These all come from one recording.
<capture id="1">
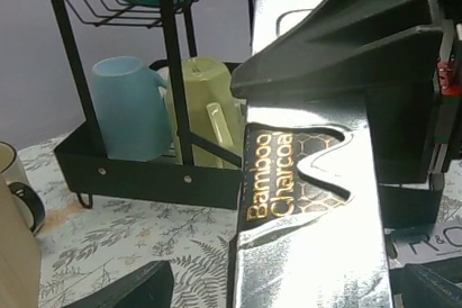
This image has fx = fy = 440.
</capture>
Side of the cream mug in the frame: left.
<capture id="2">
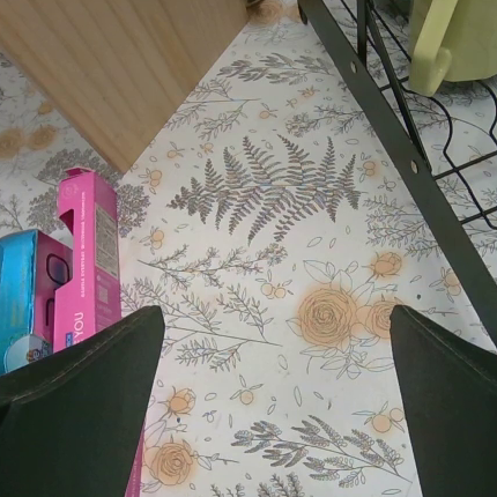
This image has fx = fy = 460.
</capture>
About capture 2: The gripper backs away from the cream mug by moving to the left.
